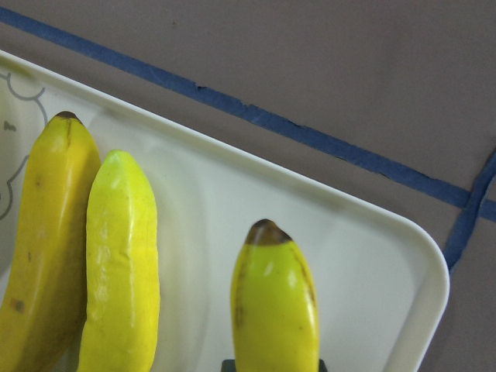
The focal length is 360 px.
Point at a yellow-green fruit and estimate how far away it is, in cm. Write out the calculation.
Location: (274, 319)
Edges: (231, 295), (315, 295)
Apparent size = 315 - 231 = 84 px
True size ~ 3.0 cm
Depth = focal length * true size / apparent size = 360 * 3.0 / 84 = 12.9 cm
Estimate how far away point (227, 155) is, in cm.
20.6
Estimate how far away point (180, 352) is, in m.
0.21
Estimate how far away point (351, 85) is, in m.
0.20
